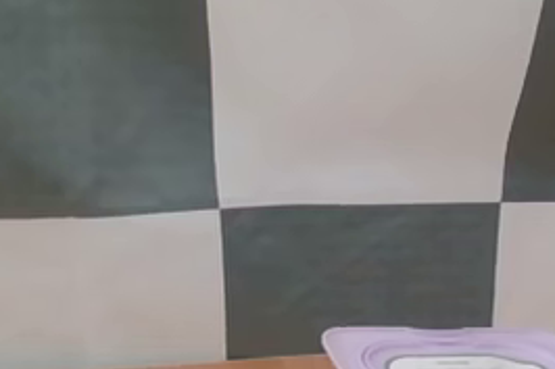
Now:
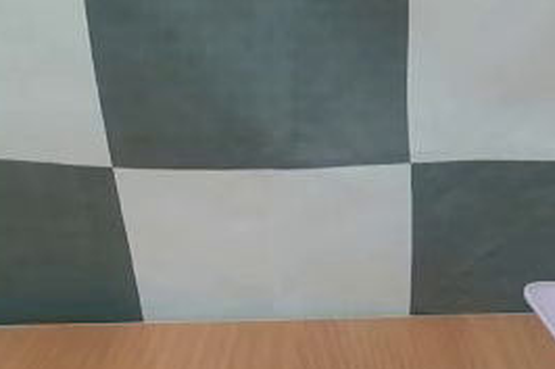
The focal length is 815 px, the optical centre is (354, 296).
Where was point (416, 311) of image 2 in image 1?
[232, 356]
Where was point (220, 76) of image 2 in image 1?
[14, 123]
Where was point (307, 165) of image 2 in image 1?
[112, 213]
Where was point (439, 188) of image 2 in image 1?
[250, 233]
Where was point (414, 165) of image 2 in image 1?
[223, 211]
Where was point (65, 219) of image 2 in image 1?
out of view
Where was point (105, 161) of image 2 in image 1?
out of view
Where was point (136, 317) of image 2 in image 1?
out of view
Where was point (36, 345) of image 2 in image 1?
out of view
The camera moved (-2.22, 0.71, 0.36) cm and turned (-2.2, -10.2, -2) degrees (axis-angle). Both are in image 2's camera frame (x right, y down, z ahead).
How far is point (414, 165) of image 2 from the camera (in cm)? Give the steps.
In image 1: (223, 211)
Lens distortion: small
With the camera's turn undone = (223, 211) rotated by (2.2, 10.2, 2) degrees = (372, 178)
Disparity in x = 372 - 414 = -42 px
Pixels from centre = 372 - 354 = 18 px
Depth = (focal length * move right - pixels from centre * move ahead) / disparity = (815 * (-2.22) - 18 * 0.36) / (-42) = (-1809.3 - 6.48) / (-42) = -1815.78 / (-42) = 43.2 cm
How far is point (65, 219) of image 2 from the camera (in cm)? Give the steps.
In image 1: out of view, so can't triangulate
Depth: about 43.9 cm
